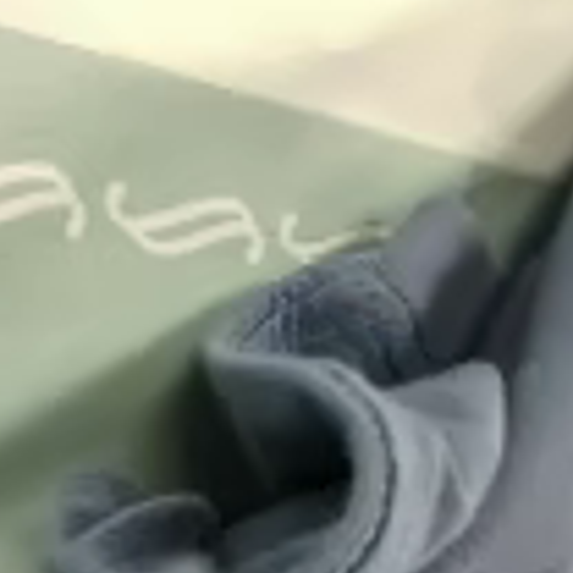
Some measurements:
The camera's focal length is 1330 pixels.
In three-dimensional space, how far apart are the surface at column 283, row 261 and the surface at column 68, row 316? Round it. Use a full sentence. A straight line from the surface at column 283, row 261 to the surface at column 68, row 316 would be 4 centimetres long.
In three-dimensional space, how far apart are the surface at column 13, row 493 and the surface at column 493, row 41? Round it. Use a full sentence. A straight line from the surface at column 13, row 493 to the surface at column 493, row 41 would be 11 centimetres long.
In three-dimensional space, how far apart are the surface at column 63, row 250 and the surface at column 184, row 349? Round it. Use a full sentence. A straight line from the surface at column 63, row 250 to the surface at column 184, row 349 would be 3 centimetres long.
distance from camera to the surface at column 493, row 41? Round it. Use a full sentence. The surface at column 493, row 41 sits 23 centimetres from the camera.
